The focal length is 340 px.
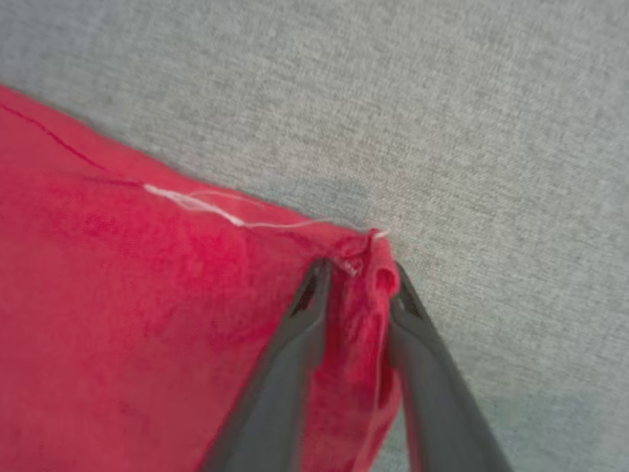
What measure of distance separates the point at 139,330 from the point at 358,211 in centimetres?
7.3

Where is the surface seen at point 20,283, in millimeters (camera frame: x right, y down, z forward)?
(-86, 14, 102)

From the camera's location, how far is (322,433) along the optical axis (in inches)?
3.88

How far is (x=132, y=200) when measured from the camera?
99 millimetres

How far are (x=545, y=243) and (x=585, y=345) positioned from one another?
0.036 metres

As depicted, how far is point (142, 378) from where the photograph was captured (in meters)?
0.102

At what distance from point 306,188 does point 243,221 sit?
0.021 m

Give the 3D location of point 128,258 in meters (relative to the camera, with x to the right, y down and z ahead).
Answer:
(-0.053, 0.006, 0.100)

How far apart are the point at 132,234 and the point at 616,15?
16.6 centimetres

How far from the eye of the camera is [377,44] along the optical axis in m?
0.099

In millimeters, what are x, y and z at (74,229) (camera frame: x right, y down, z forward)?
(-69, -2, 100)

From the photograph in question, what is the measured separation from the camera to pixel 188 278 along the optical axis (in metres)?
0.100

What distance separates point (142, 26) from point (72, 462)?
13.3 centimetres

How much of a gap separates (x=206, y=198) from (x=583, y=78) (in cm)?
12.1

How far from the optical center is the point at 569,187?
0.320 feet

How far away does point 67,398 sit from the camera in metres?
0.104

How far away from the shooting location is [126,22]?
0.331ft

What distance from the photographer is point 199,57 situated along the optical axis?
0.329 feet
